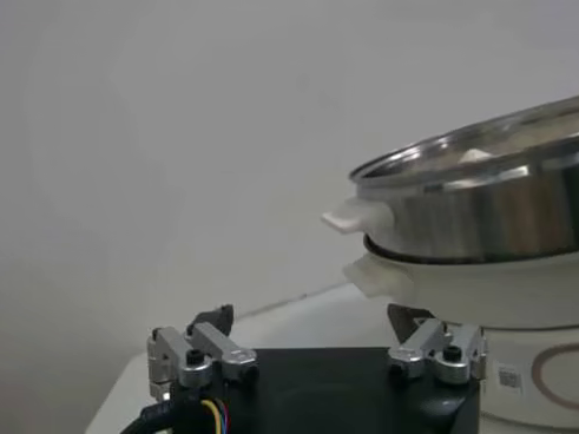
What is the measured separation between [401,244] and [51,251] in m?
0.58

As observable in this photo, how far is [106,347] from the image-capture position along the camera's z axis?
0.68m

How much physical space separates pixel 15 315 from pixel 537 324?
0.74 metres

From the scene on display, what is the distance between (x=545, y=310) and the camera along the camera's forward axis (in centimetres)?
26.2

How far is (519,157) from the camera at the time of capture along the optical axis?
0.25m

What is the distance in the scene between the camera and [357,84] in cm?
67.4

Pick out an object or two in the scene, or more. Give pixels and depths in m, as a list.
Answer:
- steamer (525, 205): 0.251 m

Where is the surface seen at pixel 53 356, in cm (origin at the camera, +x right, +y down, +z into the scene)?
(-40.9, 24.2, 66.4)

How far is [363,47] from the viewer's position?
26.24 inches

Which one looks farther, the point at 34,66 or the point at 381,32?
the point at 381,32

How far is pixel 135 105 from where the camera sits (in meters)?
0.62

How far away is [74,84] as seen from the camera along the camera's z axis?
0.60 meters

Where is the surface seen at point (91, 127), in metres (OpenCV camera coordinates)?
(-0.315, -0.141, 0.617)

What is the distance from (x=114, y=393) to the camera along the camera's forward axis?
572mm

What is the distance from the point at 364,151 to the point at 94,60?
464 millimetres

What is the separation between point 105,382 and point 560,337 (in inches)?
27.59

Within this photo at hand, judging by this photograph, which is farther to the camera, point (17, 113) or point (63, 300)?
point (63, 300)
